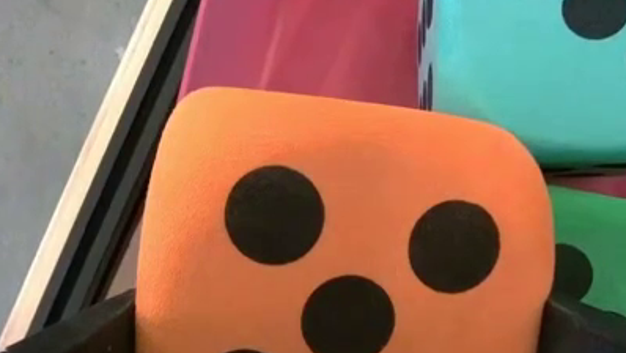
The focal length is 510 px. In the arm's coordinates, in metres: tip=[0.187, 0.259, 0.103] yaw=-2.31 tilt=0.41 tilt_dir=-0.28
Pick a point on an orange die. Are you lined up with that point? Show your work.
Orange die: at (338, 298)
Spot straight below the gripper: (339, 306)
Error right in the picture ≈ 0.002 m
Error up in the picture ≈ 0.004 m
Picture right, in the arm's axes = (cos(yaw), sin(yaw)) = (cos(-2.31), sin(-2.31)) = (-0.674, -0.739)
Picture up, in the arm's axes = (-sin(yaw), cos(yaw)) = (0.739, -0.674)
Move = error right * picture right + error up * picture up = 0.002 * (-0.674, -0.739) + 0.004 * (0.739, -0.674) = (0.002, -0.004) m
Goal = tip + move = (0.187, 0.259) + (0.002, -0.004) = (0.189, 0.255) m
Length of the move = sqrt(0.002^2 + (-0.004)^2) = 0.004 m
Lined up (within 0.02 m)? 0.004 < 0.02, so yes
